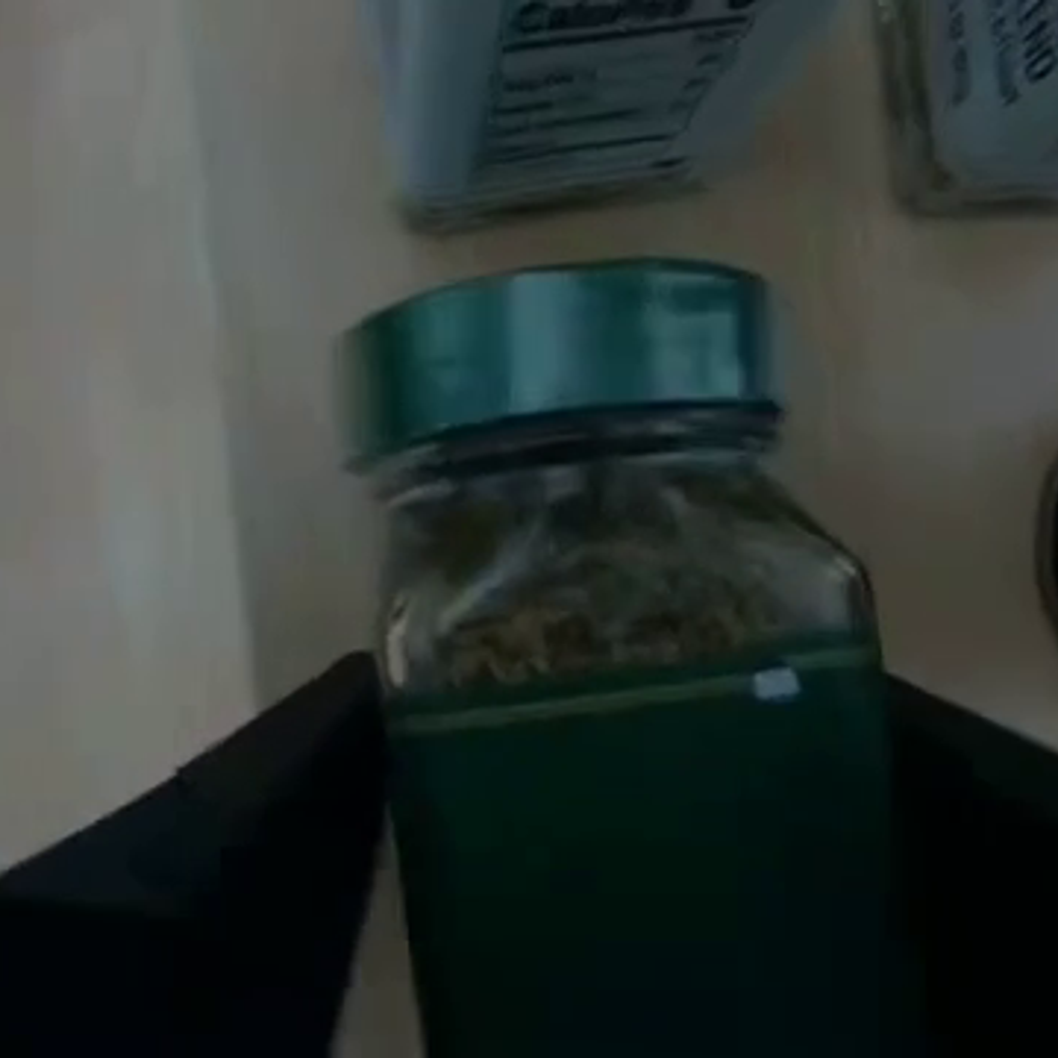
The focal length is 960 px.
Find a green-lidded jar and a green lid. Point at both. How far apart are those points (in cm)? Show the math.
Green-lidded jar: pixel (630, 650), depth ≈ 7.5 cm
Green lid: pixel (615, 333), depth ≈ 7.7 cm
Difference in the image plane ≈ 2.5 cm
Depth difference = 7.7 - 7.5 = 0.2 cm
Straight-line distance = √(difference in the image plane² + depth difference²) = √(2.5² + 0.2²) = 2.5 cm
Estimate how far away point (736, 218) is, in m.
0.12
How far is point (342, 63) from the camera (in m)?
0.13
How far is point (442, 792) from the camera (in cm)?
7.6
